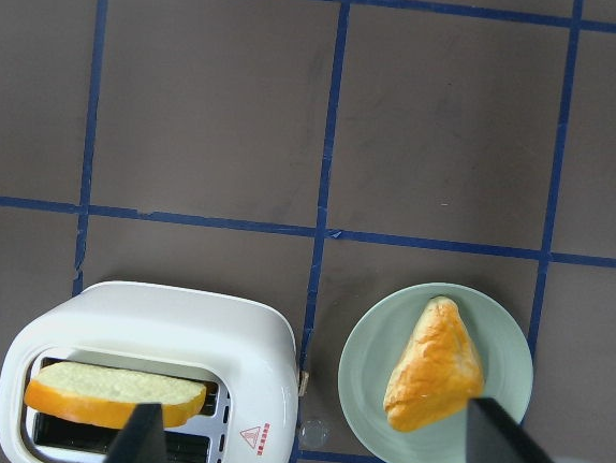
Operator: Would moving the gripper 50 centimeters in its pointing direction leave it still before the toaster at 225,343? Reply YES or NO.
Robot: NO
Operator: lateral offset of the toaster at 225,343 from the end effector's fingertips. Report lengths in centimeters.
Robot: Roughly 5.0 centimeters left.
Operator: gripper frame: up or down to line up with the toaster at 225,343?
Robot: Move the gripper down.
